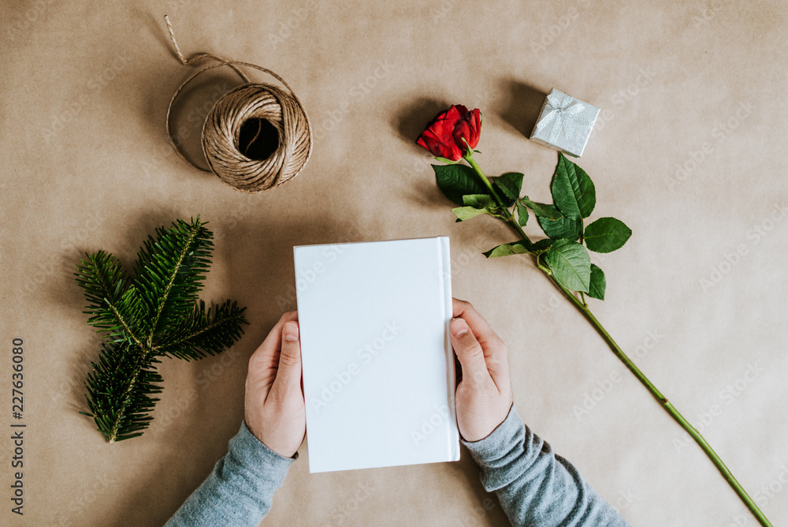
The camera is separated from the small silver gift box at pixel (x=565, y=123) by 572 millimeters.
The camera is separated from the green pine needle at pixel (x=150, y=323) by 524 millimeters.
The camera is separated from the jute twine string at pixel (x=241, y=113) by 486 millimeters.
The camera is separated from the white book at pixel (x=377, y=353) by 451 millimeters.
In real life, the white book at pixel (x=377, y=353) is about 187 millimeters long.
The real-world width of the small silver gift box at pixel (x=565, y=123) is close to 57 millimeters.
